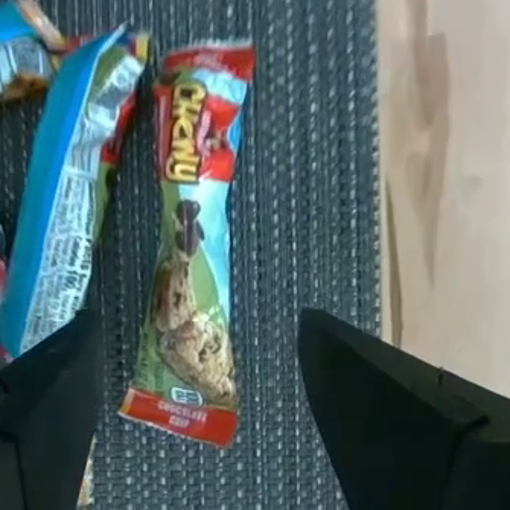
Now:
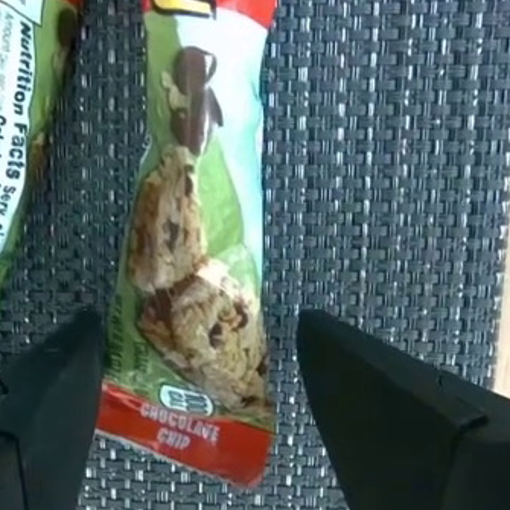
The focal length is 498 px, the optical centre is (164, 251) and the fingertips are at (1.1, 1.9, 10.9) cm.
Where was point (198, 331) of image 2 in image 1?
[193, 353]
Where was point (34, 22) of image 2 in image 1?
[94, 180]
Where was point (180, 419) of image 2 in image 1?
[183, 409]
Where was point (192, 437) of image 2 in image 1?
[190, 420]
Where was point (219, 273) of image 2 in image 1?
[204, 319]
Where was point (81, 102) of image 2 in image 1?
[118, 218]
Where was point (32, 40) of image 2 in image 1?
[94, 190]
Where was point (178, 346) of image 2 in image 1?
[181, 362]
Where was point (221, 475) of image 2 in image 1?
[208, 441]
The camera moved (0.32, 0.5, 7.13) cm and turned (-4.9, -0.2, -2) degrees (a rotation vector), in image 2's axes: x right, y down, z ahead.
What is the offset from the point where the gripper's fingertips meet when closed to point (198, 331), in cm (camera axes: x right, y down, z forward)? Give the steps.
Match in image 1: (193, 353)
Lens distortion: small
Without the rotation = (193, 353) rotated by (4.9, 0.2, 2) degrees = (192, 310)
Parallax in y = 310 − 331 = -21 px
Pixels from centre = 310 − 251 = 59 px
Depth = (focal length × move down − pixels from centre × move ahead) ÷ parallax = (498 × 0.5 − 59 × 7.13) ÷ (-21) = (249 − 420.67) ÷ (-21) = -171.67 ÷ (-21) = 8.2 cm
Right of the camera = (x − centre x) × depth ÷ focal length = (198 − 164) × 8.2 ÷ 498 = 0.6 cm
Down from the camera = (y − centre y) × depth ÷ focal length = (331 − 251) × 8.2 ÷ 498 = 1.3 cm
Offset = (right, down, depth) − fingertips = (0.6, 1.3, 8.2) − (1.1, 1.9, 10.9) = (-0.5, -0.6, -2.7) cm
Between the fingers? maybe
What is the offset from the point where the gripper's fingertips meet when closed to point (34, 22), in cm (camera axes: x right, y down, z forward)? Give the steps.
Match in image 1: (94, 180)
Lens distortion: small
Without the rotation = (94, 180) rotated by (4.9, 0.2, 2) degrees = (98, 134)
Parallax in y = 134 − 22 = 112 px
Pixels from centre = 134 − 251 = -117 px
Depth = (focal length × move down − pixels from centre × move ahead) ÷ parallax = (498 × 0.5 − (-117) × 7.13) ÷ 112 = (249 − (-834.21)) ÷ 112 = 1083.21 ÷ 112 = 9.7 cm
Right of the camera = (x − centre x) × depth ÷ focal length = (34 − 164) × 9.7 ÷ 498 = -2.5 cm
Down from the camera = (y − centre y) × depth ÷ focal length = (22 − 251) × 9.7 ÷ 498 = -4.5 cm
Offset = (right, down, depth) − fingertips = (-2.5, -4.5, 9.7) − (1.1, 1.9, 10.9) = (-3.6, -6.4, -1.2) cm
Between the fingers? no
